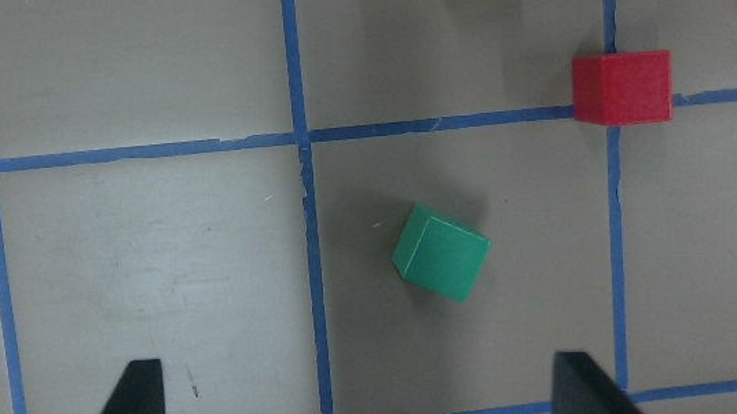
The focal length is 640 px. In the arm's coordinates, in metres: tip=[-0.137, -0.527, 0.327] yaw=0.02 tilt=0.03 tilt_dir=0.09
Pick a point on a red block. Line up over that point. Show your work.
Red block: pixel (622, 90)
Going straight down, the gripper lands at: (307, 171)
Gap right in the picture ≈ 0.218 m
Gap up in the picture ≈ 0.063 m
Picture right, in the arm's axes = (cos(yaw), sin(yaw)) = (cos(0.02), sin(0.02)) = (1.000, 0.020)
Picture up, in the arm's axes = (-sin(yaw), cos(yaw)) = (-0.020, 1.000)
Move = gap right × picture right + gap up × picture up = 0.218 × (1.000, 0.020) + 0.063 × (-0.020, 1.000) = (0.217, 0.067) m
Target = tip + move = (-0.137, -0.527) + (0.217, 0.067) = (0.080, -0.460) m
Length of the move = √(0.217² + 0.067²) = 0.227 m
Lined up before moving (within 0.02 m)? 0.227 ≥ 0.02, so no
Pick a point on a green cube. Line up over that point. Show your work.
Green cube: pixel (439, 256)
Going straight down, the gripper lands at: (307, 171)
Gap right in the picture ≈ 0.092 m
Gap up in the picture ≈ -0.055 m
Picture right, in the arm's axes = (cos(yaw), sin(yaw)) = (cos(0.02), sin(0.02)) = (1.000, 0.020)
Picture up, in the arm's axes = (-sin(yaw), cos(yaw)) = (-0.020, 1.000)
Move = gap right × picture right + gap up × picture up = 0.092 × (1.000, 0.020) + (-0.055) × (-0.020, 1.000) = (0.093, -0.053) m
Target = tip + move = (-0.137, -0.527) + (0.093, -0.053) = (-0.044, -0.580) m
Length of the move = √(0.093² + (-0.053)²) = 0.107 m
Lined up before moving (within 0.02 m)? 0.107 ≥ 0.02, so no
